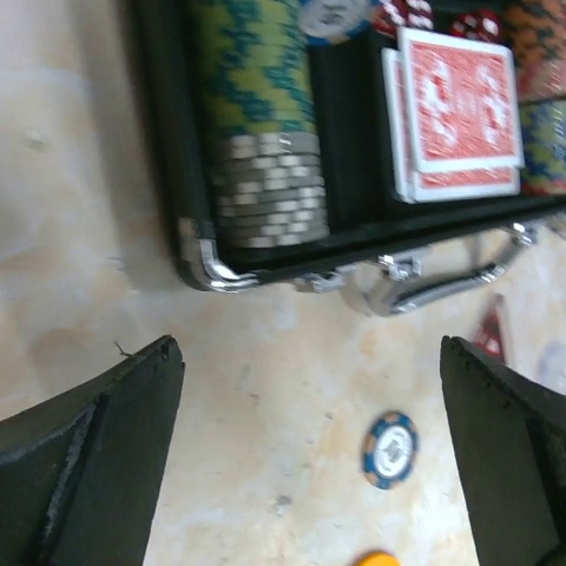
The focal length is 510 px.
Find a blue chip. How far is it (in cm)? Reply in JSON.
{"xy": [390, 447], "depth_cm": 26.7}
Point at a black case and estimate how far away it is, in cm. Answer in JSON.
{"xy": [383, 226], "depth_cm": 20.8}
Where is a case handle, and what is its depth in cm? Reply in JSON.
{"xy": [400, 294], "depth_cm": 26.4}
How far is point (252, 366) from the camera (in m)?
0.216
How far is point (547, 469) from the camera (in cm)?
8.2
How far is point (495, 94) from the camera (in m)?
0.264
